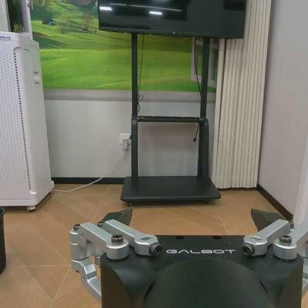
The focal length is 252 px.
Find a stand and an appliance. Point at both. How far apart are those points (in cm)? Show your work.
Stand: at (169, 187), depth ≈ 186.3 cm
Appliance: at (11, 118), depth ≈ 140.8 cm
Difference across the image ≈ 98.3 cm
Depth difference = 186.3 − 140.8 = 45.5 cm
Straight-line distance = √(difference across the image² + depth difference²) = √(98.3² + 45.5²) = 108.3 cm
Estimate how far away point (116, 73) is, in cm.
189.2
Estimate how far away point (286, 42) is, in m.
1.624
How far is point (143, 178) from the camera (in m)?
2.022
